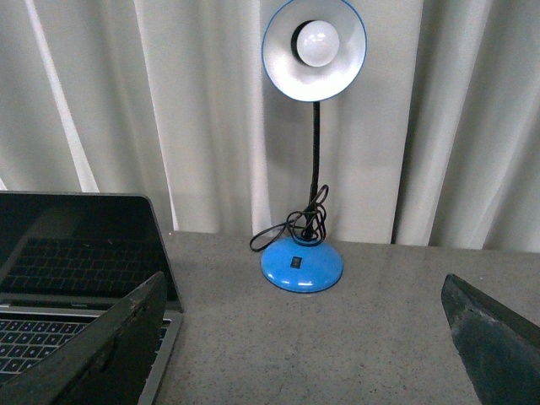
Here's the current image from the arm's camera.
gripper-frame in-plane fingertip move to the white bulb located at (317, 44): 4.3 cm right, then 4.0 cm up
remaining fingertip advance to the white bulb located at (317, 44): 33.6 cm
